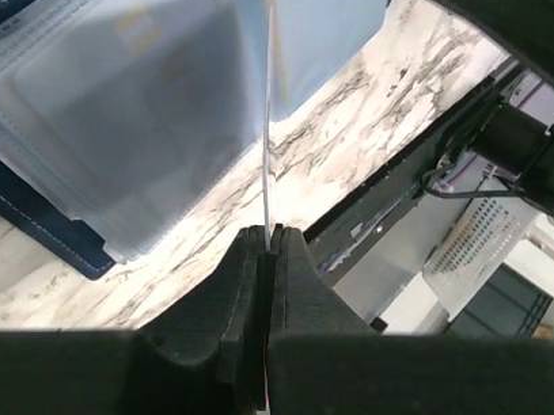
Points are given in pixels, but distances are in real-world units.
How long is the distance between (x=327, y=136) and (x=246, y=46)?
12.6 cm

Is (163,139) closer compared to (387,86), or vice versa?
(163,139)

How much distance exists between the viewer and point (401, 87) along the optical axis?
0.308m

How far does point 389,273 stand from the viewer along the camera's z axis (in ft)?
2.459

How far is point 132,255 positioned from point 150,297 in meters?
0.061

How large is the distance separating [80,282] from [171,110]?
74mm

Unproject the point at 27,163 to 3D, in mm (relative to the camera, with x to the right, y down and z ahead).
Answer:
(-52, -9, 113)

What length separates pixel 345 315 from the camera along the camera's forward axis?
0.086 m

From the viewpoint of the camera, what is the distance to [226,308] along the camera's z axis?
88 millimetres

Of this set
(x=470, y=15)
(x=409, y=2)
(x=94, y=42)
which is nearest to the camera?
(x=94, y=42)

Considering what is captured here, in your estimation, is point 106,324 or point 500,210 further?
point 500,210

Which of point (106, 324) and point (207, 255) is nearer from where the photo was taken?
point (106, 324)

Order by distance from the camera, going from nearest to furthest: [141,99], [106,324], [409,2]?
[141,99]
[106,324]
[409,2]

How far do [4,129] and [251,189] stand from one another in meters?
0.140

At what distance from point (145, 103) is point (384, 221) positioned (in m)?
0.391

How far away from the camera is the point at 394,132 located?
13.96 inches

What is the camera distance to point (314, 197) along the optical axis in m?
0.310

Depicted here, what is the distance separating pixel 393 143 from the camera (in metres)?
0.368

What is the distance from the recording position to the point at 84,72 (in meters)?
0.108

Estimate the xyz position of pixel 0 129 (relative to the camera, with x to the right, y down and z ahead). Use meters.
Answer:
(-0.052, -0.015, 0.101)

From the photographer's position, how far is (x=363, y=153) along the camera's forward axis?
0.330 meters

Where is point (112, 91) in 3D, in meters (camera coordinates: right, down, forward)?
(-0.037, -0.026, 0.118)

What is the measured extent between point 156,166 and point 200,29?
4.1cm
